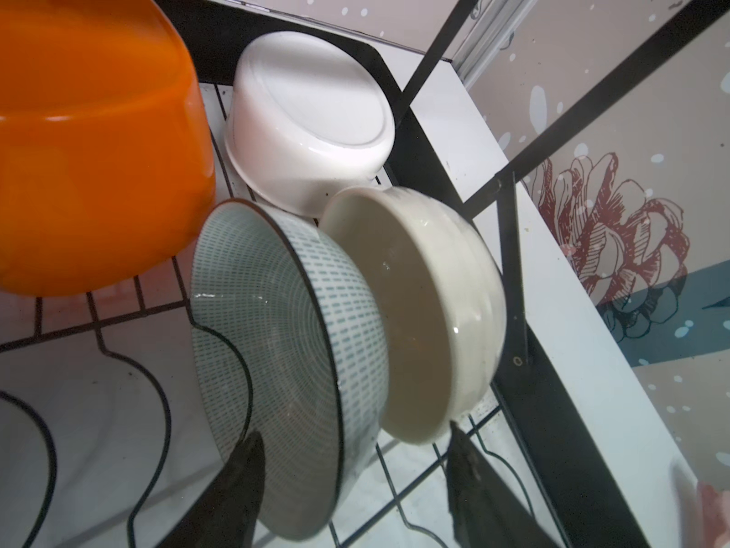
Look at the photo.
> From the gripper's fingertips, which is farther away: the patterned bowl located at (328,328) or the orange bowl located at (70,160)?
the orange bowl
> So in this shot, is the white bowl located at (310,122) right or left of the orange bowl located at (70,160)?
right
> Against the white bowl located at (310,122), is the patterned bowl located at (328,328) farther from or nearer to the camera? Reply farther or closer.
closer
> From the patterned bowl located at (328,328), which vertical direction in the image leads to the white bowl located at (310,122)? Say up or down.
up
